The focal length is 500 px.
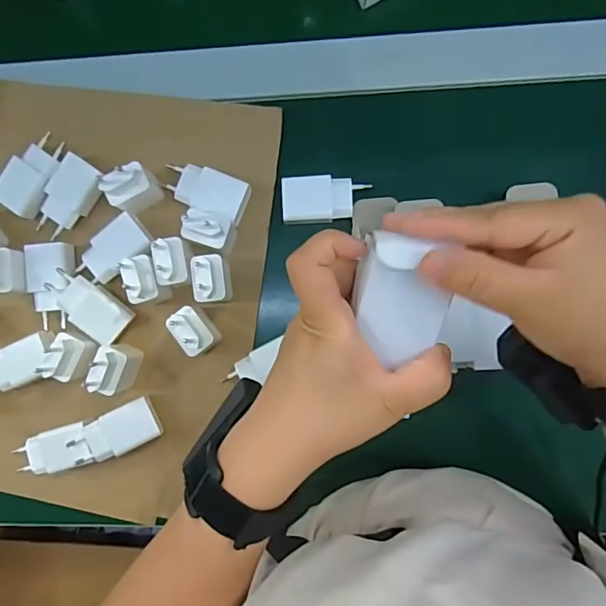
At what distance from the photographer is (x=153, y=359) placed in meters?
0.469

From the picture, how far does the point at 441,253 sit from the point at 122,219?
0.319 m

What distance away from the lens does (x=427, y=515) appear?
342 mm

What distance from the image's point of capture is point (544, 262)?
0.733ft

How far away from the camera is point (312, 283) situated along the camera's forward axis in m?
0.239

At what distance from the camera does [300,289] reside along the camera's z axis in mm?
242

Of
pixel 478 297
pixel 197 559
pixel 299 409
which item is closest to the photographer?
pixel 478 297

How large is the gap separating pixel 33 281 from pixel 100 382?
0.123 meters

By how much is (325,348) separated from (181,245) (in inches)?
9.04

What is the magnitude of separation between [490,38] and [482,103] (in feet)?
0.185

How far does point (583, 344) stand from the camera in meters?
0.223

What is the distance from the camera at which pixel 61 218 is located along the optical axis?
1.504 ft

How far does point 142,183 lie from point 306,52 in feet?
0.638

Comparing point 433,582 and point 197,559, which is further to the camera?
point 197,559

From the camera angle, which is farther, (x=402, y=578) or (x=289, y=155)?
(x=289, y=155)

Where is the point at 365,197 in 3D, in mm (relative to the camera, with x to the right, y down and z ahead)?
(54, -93, 454)

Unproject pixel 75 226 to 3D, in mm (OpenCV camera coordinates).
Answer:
(-216, -72, 465)

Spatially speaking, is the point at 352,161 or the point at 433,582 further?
the point at 352,161

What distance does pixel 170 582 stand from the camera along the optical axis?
271 mm

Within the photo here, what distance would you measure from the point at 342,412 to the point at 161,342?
0.275 metres

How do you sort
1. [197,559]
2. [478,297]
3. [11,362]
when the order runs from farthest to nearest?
[11,362], [197,559], [478,297]

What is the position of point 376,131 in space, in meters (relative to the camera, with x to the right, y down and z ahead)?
(0.068, -0.161, 0.481)

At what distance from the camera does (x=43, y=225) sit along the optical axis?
1.513 ft
